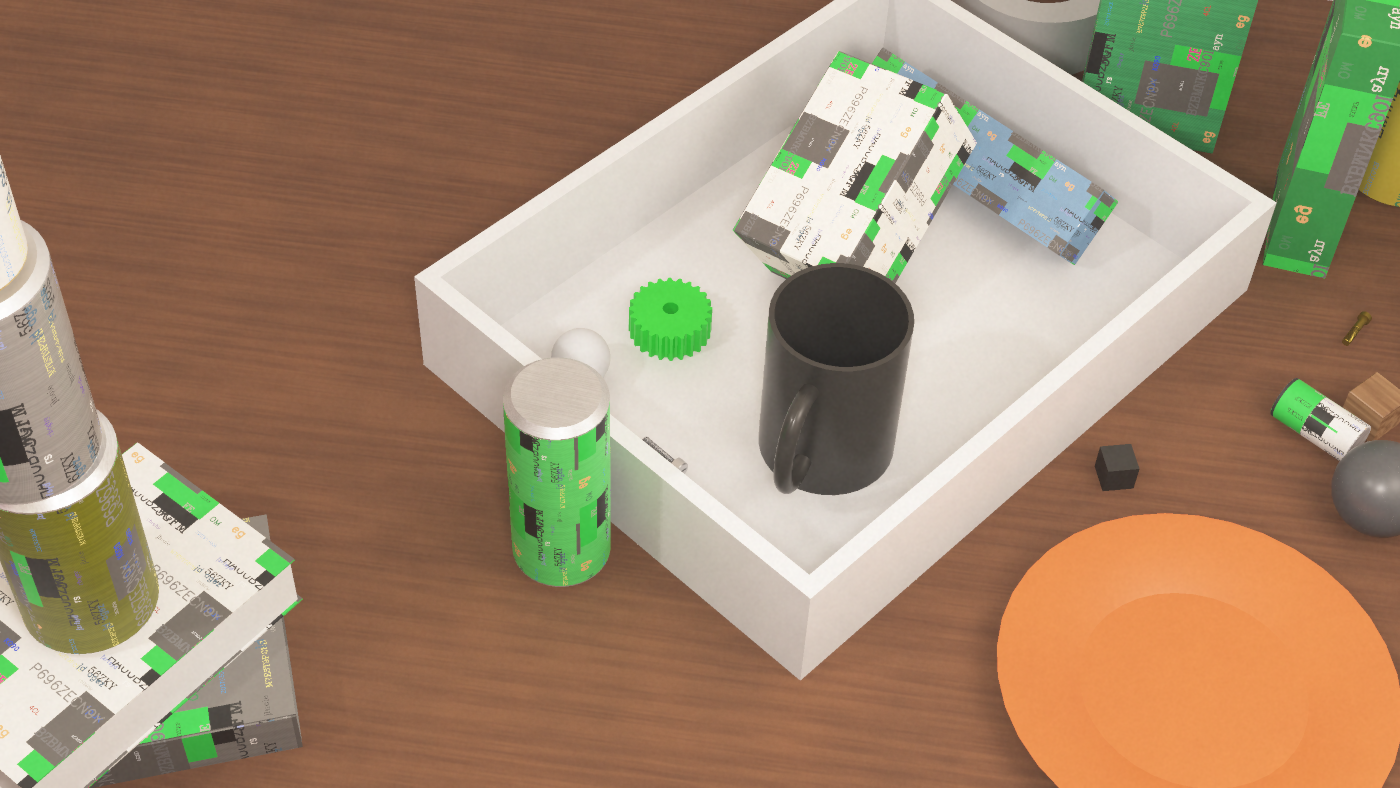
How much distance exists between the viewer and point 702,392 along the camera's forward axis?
1.22 meters

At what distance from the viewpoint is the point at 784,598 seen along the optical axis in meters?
1.06

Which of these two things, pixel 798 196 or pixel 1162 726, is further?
pixel 798 196

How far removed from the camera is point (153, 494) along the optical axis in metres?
1.08

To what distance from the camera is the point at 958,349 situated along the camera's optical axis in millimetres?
1244

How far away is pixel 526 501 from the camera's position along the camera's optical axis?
3.528ft

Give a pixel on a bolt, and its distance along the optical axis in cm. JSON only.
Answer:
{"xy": [1357, 327], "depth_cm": 126.1}

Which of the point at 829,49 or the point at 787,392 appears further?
the point at 829,49

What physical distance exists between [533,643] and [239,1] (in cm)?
55.9

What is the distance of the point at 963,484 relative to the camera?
1.11 meters

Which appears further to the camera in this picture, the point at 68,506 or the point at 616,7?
the point at 616,7

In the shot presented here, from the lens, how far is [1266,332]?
1.26 m

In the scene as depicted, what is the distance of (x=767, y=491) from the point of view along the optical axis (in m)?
1.17

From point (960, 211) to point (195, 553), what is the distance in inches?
20.77

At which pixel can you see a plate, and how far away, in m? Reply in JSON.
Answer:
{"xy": [1195, 663], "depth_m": 1.106}

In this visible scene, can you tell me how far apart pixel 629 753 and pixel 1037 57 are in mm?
518

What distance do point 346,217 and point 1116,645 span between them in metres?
0.54

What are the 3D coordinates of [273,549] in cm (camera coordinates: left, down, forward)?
(21.4, 7.8, 106.0)

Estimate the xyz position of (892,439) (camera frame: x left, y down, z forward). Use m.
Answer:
(-0.106, 0.025, 1.166)
